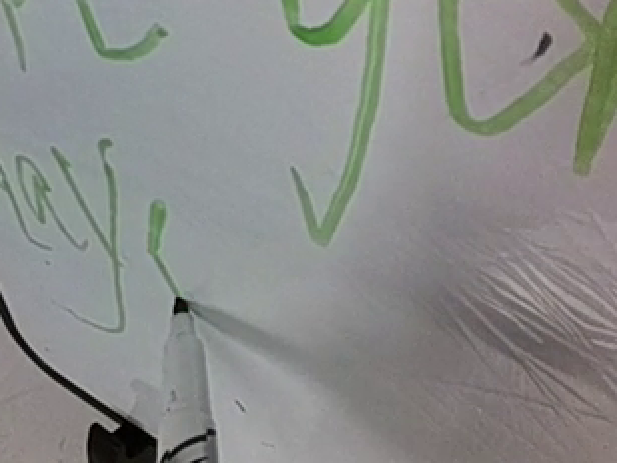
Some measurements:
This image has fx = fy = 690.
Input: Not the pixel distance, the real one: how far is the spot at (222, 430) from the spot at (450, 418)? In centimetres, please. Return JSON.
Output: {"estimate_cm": 7.6}
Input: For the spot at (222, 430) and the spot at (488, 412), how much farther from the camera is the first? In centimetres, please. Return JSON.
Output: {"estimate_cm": 6.1}
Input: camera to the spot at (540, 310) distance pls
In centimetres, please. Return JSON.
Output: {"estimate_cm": 9.7}
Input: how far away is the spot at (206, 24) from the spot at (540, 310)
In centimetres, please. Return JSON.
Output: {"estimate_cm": 6.4}
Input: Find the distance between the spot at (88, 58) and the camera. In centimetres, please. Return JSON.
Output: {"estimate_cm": 11.1}
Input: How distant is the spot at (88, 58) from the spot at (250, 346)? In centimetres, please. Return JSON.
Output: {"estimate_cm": 6.8}
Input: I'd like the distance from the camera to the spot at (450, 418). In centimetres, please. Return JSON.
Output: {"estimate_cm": 12.5}
